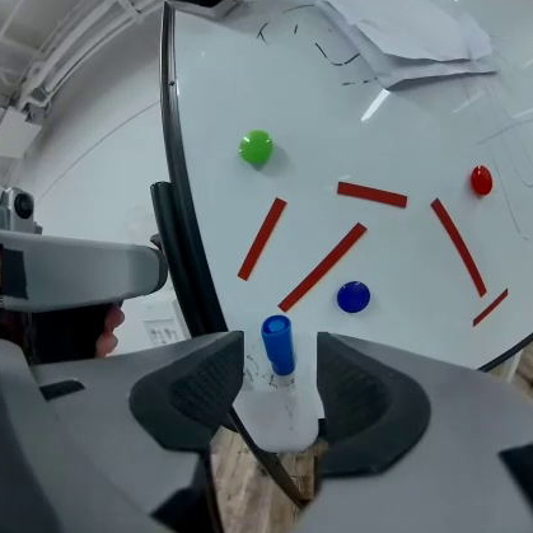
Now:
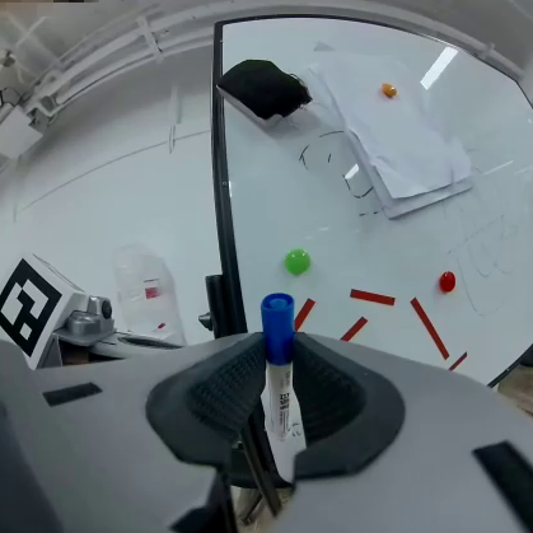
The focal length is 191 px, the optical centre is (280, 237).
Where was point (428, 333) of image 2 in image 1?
[457, 255]
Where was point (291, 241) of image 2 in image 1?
[250, 123]
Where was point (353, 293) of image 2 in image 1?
[341, 187]
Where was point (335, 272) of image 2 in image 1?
[313, 159]
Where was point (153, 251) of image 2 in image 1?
hidden
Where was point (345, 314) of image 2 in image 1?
[333, 220]
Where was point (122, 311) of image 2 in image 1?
hidden
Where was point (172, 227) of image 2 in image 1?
hidden
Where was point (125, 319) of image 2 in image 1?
hidden
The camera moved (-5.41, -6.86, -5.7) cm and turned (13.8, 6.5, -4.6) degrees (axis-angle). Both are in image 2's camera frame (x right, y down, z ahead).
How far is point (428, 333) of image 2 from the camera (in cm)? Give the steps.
Match in image 1: (457, 255)
Lens distortion: too large to triangulate
Depth by eye ≈ 21.5 cm
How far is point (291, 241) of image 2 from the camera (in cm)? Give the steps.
Match in image 1: (250, 123)
Lens distortion: too large to triangulate
Depth by eye ≈ 23.3 cm
